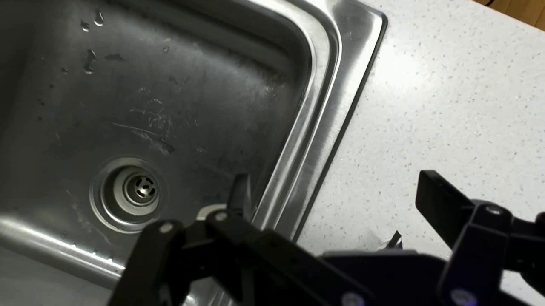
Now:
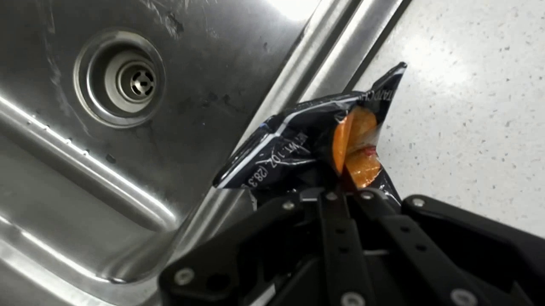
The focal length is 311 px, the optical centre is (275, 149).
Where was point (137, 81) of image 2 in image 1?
[140, 187]
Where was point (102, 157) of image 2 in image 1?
[124, 260]
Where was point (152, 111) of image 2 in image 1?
[159, 215]
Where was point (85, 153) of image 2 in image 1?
[109, 260]
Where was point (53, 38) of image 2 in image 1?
[67, 172]
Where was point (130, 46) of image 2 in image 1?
[131, 166]
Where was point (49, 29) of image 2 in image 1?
[63, 165]
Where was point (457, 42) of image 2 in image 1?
[376, 166]
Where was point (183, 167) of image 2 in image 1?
hidden
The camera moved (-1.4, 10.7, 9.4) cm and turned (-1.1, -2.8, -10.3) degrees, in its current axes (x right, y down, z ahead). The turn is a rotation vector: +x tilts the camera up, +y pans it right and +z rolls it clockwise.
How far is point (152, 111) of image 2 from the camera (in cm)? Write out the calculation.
In image 1: (159, 215)
Lens distortion: small
Corrected for the turn = (159, 215) rotated by (1.1, 2.8, 10.3) degrees = (167, 188)
Shift in y = 188 − 111 = 77 px
Pixels from centre = 188 − 149 = 39 px
Depth = (focal length × move down − pixels from centre × move ahead) / shift = (311 × 10.7 − 39 × 9.4) / 77 = (3327.7 − 366.6) / 77 = 2961.1 / 77 = 38.5 cm
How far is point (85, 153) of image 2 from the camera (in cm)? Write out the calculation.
In image 1: (109, 260)
Lens distortion: small
Corrected for the turn = (109, 260) rotated by (1.1, 2.8, 10.3) degrees = (113, 222)
Shift in y = 222 − 153 = 69 px
Pixels from centre = 222 − 149 = 73 px
Depth = (focal length × move down − pixels from centre × move ahead) / shift = (311 × 10.7 − 73 × 9.4) / 69 = (3327.7 − 686.2) / 69 = 2641.5 / 69 = 38.3 cm
